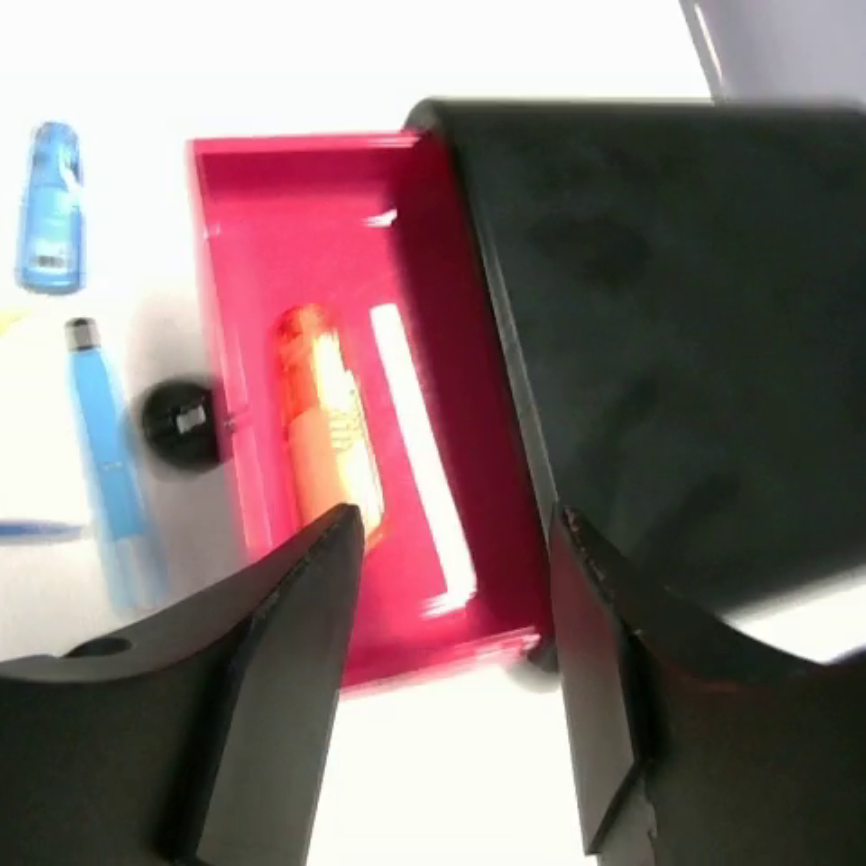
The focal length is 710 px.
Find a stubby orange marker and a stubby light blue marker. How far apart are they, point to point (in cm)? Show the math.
Stubby orange marker: pixel (325, 428), depth: about 22.9 cm
Stubby light blue marker: pixel (47, 269), depth: about 32.3 cm
Difference across the image: about 16.8 cm
Depth difference = 32.3 - 22.9 = 9.4 cm
Distance = sqrt(difference across the image^2 + depth difference^2) = sqrt(16.8^2 + 9.4^2) = 19.3 cm
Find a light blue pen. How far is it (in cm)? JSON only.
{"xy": [128, 542], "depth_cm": 31.8}
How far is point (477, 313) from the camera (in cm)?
21.5
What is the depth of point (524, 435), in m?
0.202
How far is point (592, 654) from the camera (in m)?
0.096
